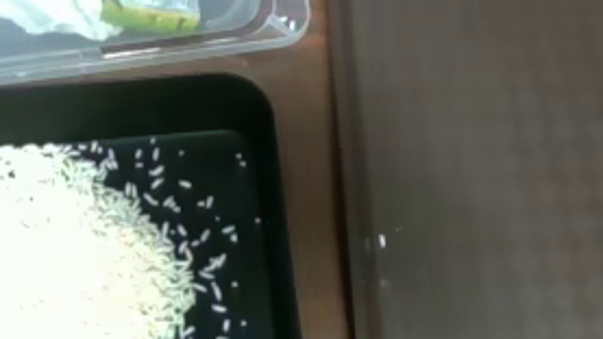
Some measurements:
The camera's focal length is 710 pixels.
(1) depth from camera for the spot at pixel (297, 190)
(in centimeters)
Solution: 35.4 cm.
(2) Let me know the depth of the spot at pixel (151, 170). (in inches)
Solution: It's 13.9 in away.
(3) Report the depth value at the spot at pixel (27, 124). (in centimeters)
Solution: It's about 34.4 cm away.
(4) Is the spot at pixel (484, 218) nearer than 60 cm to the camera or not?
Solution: yes
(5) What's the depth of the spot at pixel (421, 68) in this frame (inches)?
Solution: That's 15.1 in.
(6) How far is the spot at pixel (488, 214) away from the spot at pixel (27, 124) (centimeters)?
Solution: 22.7 cm or so.
